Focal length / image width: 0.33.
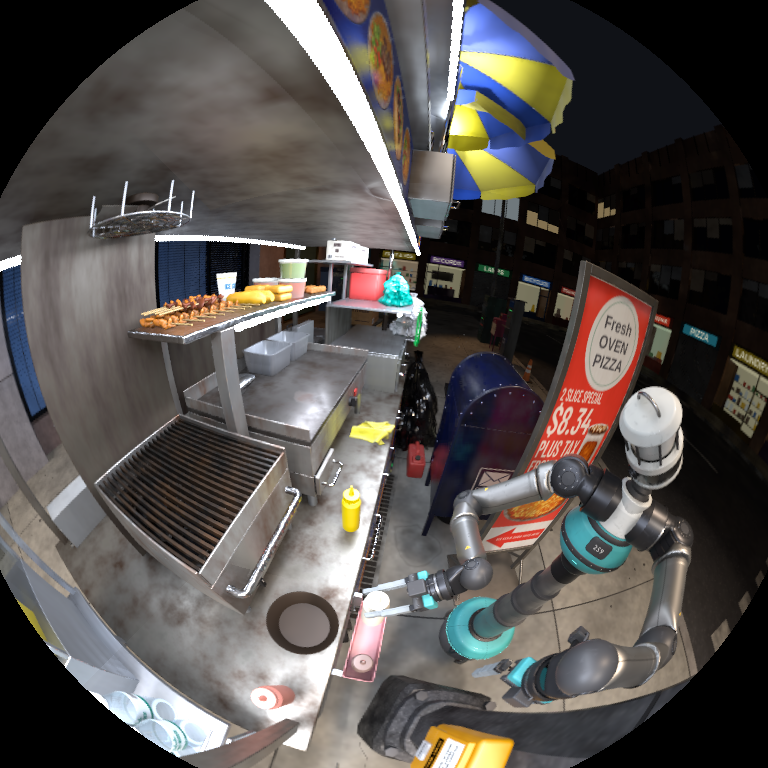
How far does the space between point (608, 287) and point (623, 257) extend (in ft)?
73.565

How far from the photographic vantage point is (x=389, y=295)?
1577 millimetres

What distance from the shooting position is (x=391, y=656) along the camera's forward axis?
0.833 m

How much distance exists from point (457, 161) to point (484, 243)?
746.71 inches

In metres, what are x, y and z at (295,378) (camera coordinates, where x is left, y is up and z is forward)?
(0.361, 0.022, 1.008)

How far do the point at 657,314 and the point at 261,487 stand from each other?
63.887 ft

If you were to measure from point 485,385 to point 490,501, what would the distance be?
0.751 m

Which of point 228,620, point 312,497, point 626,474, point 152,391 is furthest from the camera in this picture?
point 626,474

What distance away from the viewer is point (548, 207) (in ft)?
47.754

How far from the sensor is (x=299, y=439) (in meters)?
0.666

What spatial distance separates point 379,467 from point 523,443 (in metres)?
0.796

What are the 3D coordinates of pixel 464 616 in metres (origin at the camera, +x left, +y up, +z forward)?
(-0.378, -1.092, 0.815)

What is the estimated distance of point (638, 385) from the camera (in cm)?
652.2

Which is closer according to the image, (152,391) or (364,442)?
(152,391)

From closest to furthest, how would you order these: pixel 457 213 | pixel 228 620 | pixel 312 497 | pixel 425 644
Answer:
pixel 228 620, pixel 312 497, pixel 425 644, pixel 457 213

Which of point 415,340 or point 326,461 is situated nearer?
point 326,461

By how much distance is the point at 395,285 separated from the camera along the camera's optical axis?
5.182 feet

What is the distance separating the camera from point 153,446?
499 millimetres

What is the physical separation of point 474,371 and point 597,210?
2684.5cm

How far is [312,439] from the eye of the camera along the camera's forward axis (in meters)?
0.677

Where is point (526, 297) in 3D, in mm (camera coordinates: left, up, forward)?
(-12953, 7863, 20009)

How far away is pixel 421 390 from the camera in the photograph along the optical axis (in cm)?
242.9

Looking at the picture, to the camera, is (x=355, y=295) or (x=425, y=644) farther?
(x=355, y=295)
